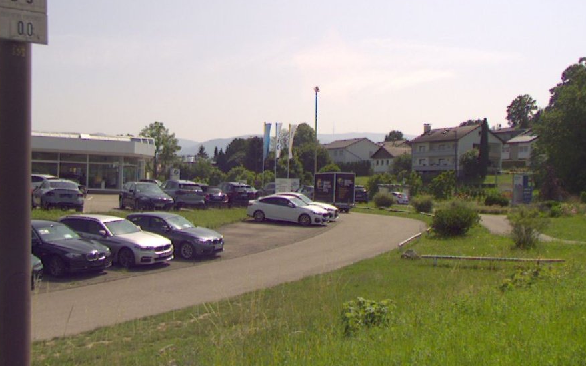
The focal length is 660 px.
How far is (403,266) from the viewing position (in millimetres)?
20643

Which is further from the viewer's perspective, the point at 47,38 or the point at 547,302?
the point at 547,302

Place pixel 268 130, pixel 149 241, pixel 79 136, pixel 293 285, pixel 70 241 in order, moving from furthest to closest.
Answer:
pixel 268 130 → pixel 79 136 → pixel 149 241 → pixel 70 241 → pixel 293 285

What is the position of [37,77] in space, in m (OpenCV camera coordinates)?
(-1.05, -0.42, 2.62)

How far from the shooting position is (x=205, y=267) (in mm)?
21177

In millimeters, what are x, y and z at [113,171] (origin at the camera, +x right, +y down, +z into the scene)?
(-18881, -1203, 67962)

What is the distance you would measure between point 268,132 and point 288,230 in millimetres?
40103

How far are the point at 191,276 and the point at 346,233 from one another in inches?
488

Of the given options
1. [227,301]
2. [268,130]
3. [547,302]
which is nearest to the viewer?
[547,302]

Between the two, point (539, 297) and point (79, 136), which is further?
point (79, 136)

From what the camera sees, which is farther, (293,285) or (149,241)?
(149,241)

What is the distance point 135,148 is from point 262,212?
83.5ft

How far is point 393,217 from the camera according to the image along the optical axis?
3931 cm

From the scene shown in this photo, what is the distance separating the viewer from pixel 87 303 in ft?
50.4

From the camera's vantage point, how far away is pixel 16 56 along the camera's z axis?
2520 mm

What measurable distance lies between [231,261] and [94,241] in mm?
4832

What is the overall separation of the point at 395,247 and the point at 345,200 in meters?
20.7

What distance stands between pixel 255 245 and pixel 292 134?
46.2 metres

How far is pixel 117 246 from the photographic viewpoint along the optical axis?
68.6 ft

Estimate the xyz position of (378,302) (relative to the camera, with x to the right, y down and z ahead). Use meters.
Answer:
(1.87, 2.58, 15.23)

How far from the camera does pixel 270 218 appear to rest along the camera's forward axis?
3636cm

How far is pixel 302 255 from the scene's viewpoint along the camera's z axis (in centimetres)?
2371

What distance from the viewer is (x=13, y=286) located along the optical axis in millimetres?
17248
